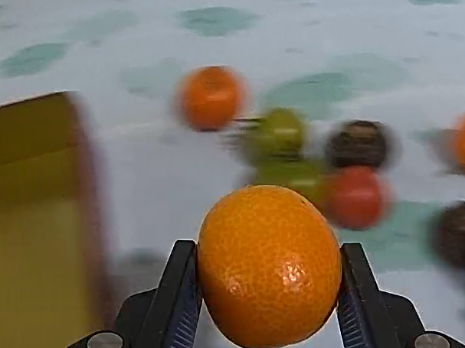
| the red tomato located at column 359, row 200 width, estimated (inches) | 1.3 |
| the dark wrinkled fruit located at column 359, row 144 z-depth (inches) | 10.4 |
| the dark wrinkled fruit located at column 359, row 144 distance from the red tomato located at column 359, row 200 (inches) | 1.5 |
